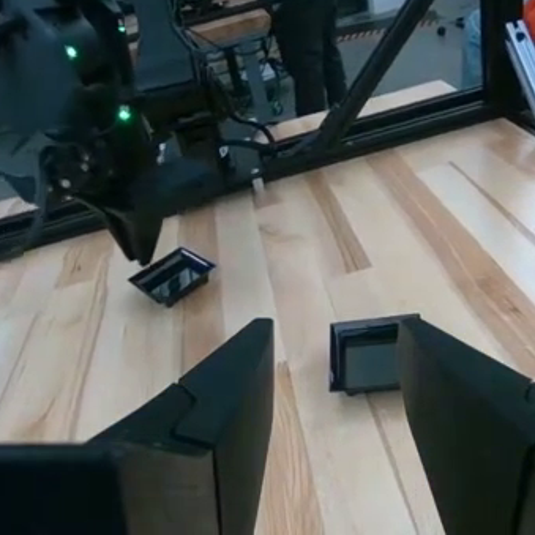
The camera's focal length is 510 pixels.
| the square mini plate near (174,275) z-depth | 472 mm |
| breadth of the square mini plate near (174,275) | 57 mm |
